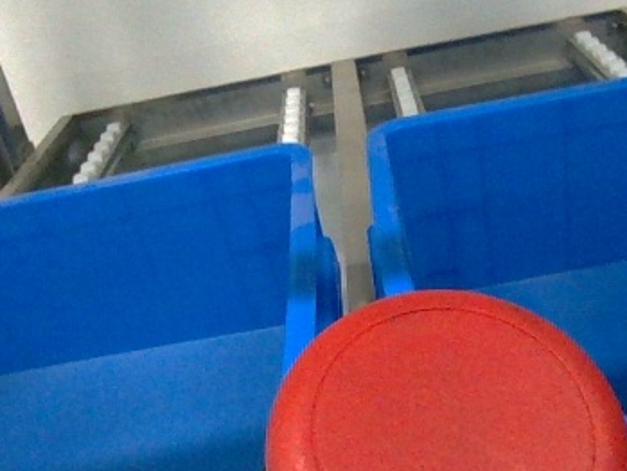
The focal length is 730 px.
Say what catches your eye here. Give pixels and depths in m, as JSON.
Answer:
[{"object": "red button", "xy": [451, 459], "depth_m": 0.065}]

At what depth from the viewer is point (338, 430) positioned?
69 mm

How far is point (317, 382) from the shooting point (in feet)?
0.236

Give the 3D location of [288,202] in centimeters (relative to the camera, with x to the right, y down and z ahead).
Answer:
(-1.9, -2.5, 54.9)

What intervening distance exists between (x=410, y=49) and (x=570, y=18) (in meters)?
0.257

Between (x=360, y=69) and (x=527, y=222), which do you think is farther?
(x=360, y=69)

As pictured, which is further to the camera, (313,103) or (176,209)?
(313,103)

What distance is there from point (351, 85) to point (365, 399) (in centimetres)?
100.0

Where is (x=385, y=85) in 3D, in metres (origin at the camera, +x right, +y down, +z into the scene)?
(0.112, -0.232, 1.119)

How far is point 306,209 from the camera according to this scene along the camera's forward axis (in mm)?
454

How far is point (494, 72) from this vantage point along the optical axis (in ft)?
3.691

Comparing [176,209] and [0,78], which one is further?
[0,78]

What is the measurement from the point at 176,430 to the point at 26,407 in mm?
144

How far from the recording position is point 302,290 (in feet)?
1.278

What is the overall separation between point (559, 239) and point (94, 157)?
0.736 meters

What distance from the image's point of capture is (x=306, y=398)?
71mm

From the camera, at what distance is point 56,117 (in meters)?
1.205

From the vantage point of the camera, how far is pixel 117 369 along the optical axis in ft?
1.997
